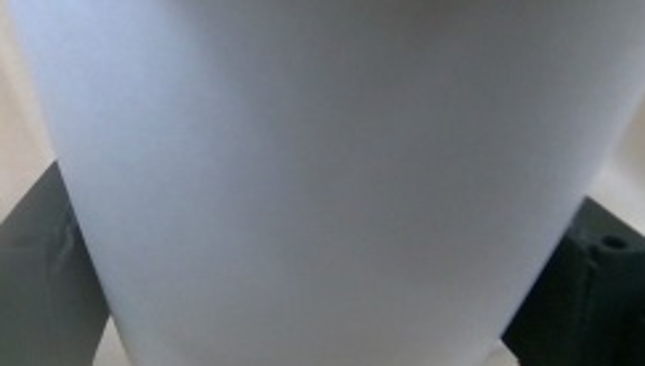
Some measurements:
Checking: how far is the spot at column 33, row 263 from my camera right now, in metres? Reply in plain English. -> It's 0.065 m away.
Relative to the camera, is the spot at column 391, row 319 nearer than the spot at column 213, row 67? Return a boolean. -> false
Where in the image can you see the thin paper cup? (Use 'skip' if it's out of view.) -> column 314, row 160
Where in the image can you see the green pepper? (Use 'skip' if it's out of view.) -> skip
